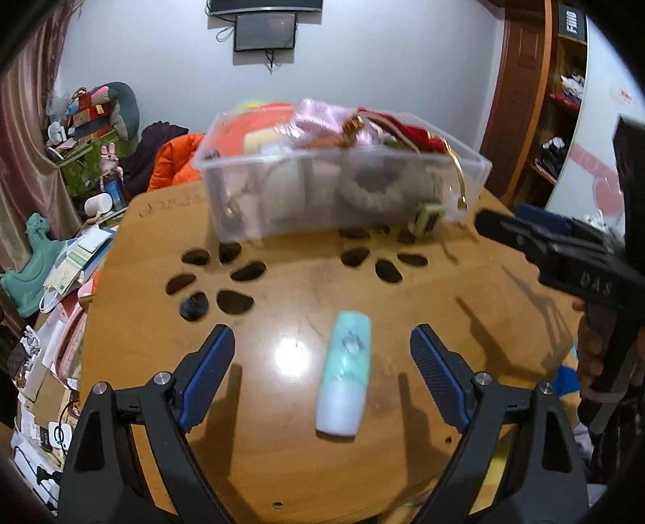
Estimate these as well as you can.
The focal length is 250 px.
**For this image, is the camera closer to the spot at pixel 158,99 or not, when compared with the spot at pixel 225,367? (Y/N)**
N

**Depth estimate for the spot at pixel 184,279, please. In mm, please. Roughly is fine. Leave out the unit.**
164

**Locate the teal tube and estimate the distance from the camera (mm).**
343,372, 115 mm

